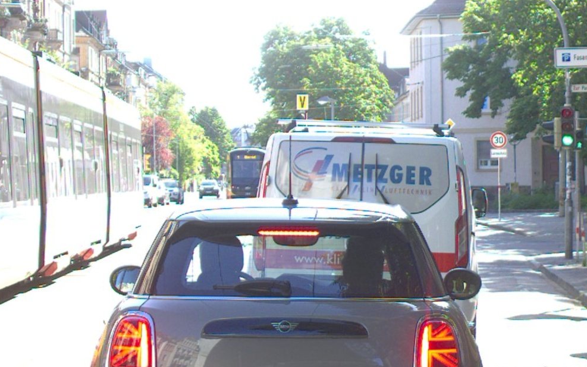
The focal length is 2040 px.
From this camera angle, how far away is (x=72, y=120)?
30.1m

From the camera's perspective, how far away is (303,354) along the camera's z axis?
837 centimetres

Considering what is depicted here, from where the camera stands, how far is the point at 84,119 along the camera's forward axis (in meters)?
31.4

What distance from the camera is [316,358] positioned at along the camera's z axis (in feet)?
27.3

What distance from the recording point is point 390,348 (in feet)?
27.4

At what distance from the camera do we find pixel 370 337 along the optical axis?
8.52 meters
